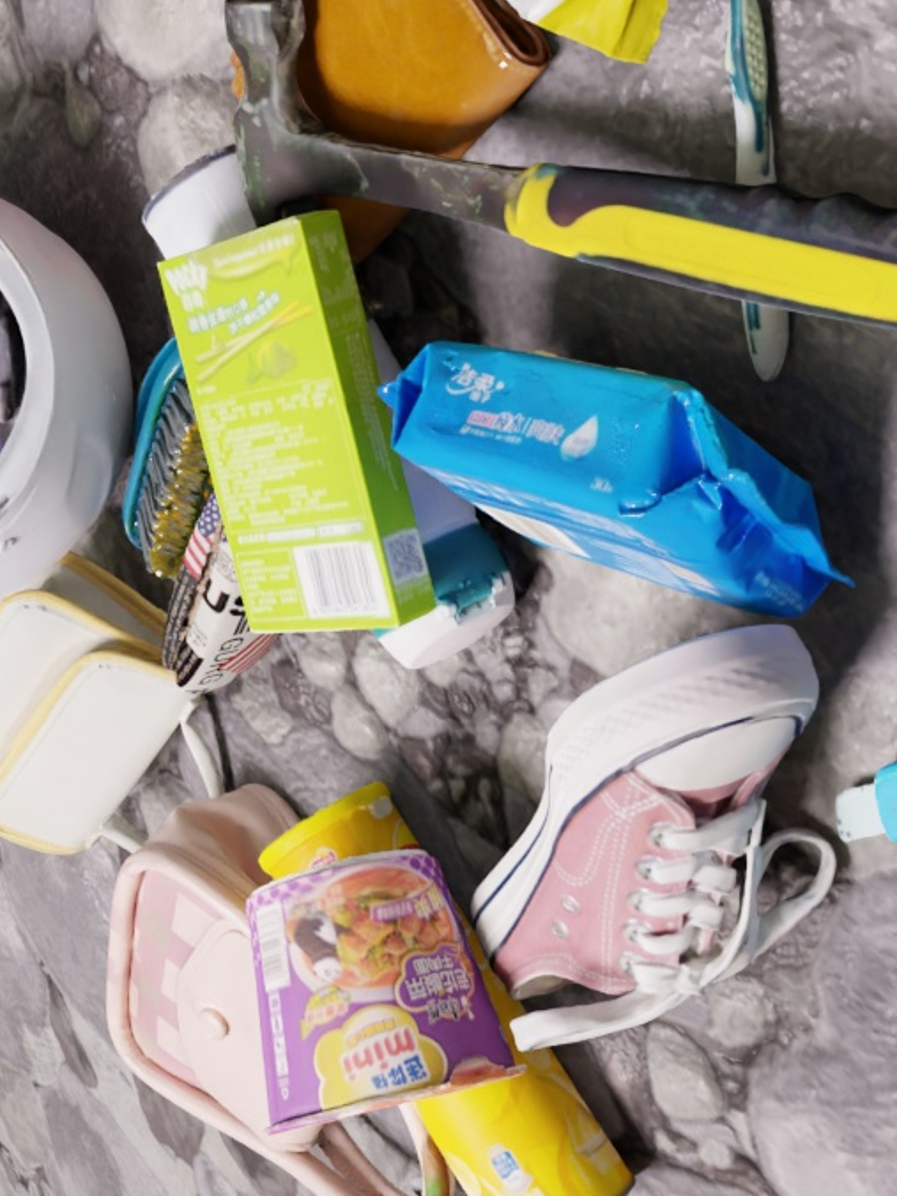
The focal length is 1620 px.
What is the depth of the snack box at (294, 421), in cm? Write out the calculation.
Edges: (246, 232), (345, 630)
Actual size parallel to the image plane ≈ 15.9 cm
Size in the image = sqrt((345 - 246)^2 + (630 - 232)^2) = 410 px
Distance from the camera = focal length * actual size / size in the image = 1620 * 15.9 / 410 = 62.8 cm
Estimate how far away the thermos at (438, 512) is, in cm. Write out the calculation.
Edges: (194, 162), (468, 648)
Actual size parallel to the image plane ≈ 23.3 cm
Size in the image = sqrt((468 - 194)^2 + (648 - 162)^2) = 558 px
Distance from the camera = focal length * actual size / size in the image = 1620 * 23.3 / 558 = 67.6 cm
